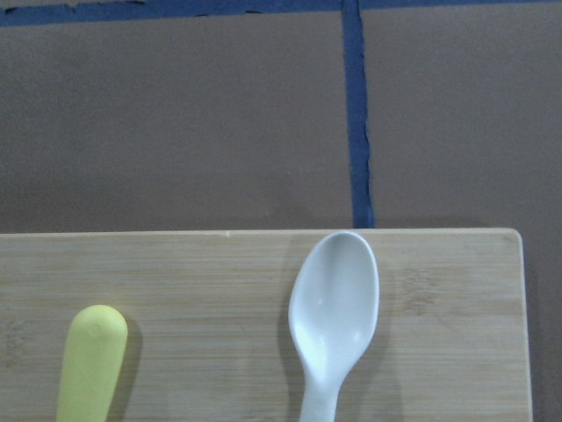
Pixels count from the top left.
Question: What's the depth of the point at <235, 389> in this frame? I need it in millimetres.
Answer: 166 millimetres

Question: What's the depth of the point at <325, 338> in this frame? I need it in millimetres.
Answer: 158 millimetres

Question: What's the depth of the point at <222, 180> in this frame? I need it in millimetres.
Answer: 188 millimetres

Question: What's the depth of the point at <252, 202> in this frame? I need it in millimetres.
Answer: 187 millimetres

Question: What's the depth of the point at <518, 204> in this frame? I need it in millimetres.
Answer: 184 millimetres

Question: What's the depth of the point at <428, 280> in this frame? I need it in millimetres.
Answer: 168 millimetres

